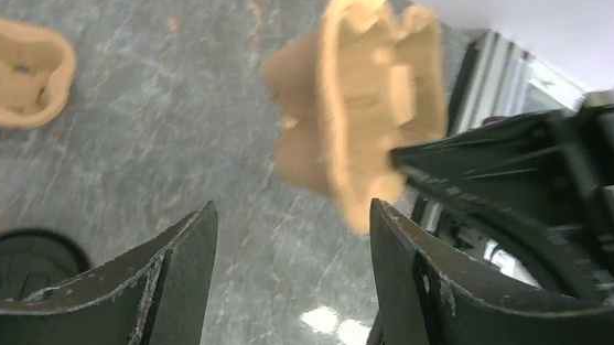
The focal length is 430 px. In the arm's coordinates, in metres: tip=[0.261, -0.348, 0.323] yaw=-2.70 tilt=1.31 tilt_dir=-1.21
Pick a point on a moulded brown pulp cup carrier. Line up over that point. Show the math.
Moulded brown pulp cup carrier: at (6, 71)
Spot straight below the gripper: (203, 301)
Error right in the picture ≈ -0.216 m
Error up in the picture ≈ 0.213 m
Picture right, in the arm's axes = (cos(yaw), sin(yaw)) = (cos(-2.70), sin(-2.70)) = (-0.904, -0.427)
Picture up, in the arm's axes = (-sin(yaw), cos(yaw)) = (0.427, -0.904)
Move = error right × picture right + error up × picture up = -0.216 × (-0.904, -0.427) + 0.213 × (0.427, -0.904) = (0.286, -0.100) m
Target = tip + move = (0.261, -0.348) + (0.286, -0.100) = (0.547, -0.448) m
Distance to move = √(0.286² + (-0.100)²) = 0.303 m
Lined up to begin with (within 0.02 m)? 0.303 ≥ 0.02, so no
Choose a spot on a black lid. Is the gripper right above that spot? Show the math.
Black lid: at (22, 261)
Spot straight below the gripper: (203, 301)
Error right in the picture ≈ -0.134 m
Error up in the picture ≈ 0.011 m
Picture right, in the arm's axes = (cos(yaw), sin(yaw)) = (cos(-2.70), sin(-2.70)) = (-0.904, -0.427)
Picture up, in the arm's axes = (-sin(yaw), cos(yaw)) = (0.427, -0.904)
Move = error right × picture right + error up × picture up = -0.134 × (-0.904, -0.427) + 0.011 × (0.427, -0.904) = (0.126, 0.047) m
Target = tip + move = (0.261, -0.348) + (0.126, 0.047) = (0.387, -0.301) m
Distance to move = √(0.126² + 0.047²) = 0.134 m
Lined up (within 0.02 m)? 0.134 ≥ 0.02, so no
